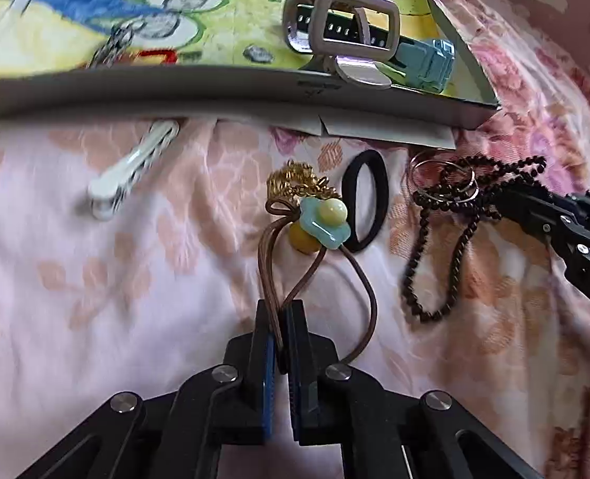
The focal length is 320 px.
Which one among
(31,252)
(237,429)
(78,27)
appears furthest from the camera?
(78,27)

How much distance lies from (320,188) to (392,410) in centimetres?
10.2

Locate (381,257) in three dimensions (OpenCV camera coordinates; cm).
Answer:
(4.3, 0.9, 15.9)

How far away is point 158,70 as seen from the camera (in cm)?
11.0

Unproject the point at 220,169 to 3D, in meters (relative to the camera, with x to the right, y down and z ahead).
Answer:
(-0.031, -0.029, 0.131)

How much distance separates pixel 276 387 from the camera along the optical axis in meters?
0.104

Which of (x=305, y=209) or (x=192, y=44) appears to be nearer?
(x=305, y=209)

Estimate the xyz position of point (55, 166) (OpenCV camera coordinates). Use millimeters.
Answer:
(-99, -30, 106)

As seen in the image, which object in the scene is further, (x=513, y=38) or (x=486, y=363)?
(x=513, y=38)

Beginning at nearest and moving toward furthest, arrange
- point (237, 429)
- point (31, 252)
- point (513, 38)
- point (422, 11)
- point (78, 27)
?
1. point (237, 429)
2. point (31, 252)
3. point (78, 27)
4. point (422, 11)
5. point (513, 38)

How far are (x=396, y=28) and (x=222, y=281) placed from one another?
153 millimetres

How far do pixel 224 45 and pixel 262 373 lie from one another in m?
0.171

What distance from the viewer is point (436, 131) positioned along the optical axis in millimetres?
202

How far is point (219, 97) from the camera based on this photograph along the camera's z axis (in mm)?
138

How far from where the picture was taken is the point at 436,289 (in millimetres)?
154

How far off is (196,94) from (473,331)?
0.163 meters

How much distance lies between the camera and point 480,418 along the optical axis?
10.0 cm

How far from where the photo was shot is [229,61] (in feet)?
0.518

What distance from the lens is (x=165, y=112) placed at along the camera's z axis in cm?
13.2

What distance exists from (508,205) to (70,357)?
222 millimetres

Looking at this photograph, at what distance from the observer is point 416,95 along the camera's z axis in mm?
161

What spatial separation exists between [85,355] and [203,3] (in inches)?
8.32
